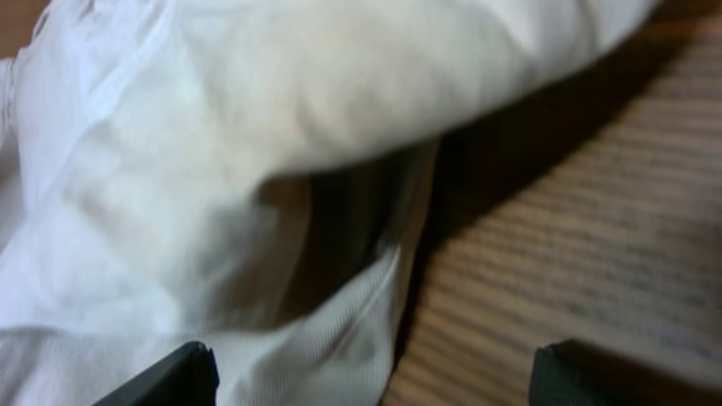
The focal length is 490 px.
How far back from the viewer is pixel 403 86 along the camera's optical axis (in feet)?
0.250

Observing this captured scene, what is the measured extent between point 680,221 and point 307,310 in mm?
83

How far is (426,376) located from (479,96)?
0.233ft

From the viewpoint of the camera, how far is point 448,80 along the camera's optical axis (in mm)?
75

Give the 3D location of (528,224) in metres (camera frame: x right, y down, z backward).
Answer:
(0.038, 0.005, -0.109)

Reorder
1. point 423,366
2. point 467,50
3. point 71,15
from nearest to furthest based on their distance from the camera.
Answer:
point 467,50
point 423,366
point 71,15

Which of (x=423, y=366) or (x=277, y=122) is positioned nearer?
(x=277, y=122)

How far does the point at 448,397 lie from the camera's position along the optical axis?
0.112 m

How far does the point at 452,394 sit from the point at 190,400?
0.058 m

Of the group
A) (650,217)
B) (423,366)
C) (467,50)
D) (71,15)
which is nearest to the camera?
(467,50)

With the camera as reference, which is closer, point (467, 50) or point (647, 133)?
point (467, 50)

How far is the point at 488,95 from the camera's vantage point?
0.077 meters

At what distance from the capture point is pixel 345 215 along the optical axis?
0.122m

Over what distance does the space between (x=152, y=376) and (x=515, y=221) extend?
0.079 meters

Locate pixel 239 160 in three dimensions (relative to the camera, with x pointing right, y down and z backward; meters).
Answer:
(-0.020, -0.007, -0.083)

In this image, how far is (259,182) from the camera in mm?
83

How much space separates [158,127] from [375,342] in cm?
7.0

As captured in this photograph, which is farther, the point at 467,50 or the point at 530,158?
the point at 530,158

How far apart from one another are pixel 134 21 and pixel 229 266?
0.178 m

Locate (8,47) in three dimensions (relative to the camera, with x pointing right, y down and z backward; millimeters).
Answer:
(-304, -134, -422)

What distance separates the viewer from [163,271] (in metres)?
0.092

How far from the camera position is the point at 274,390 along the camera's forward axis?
119 mm

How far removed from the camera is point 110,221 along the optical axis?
0.319 feet
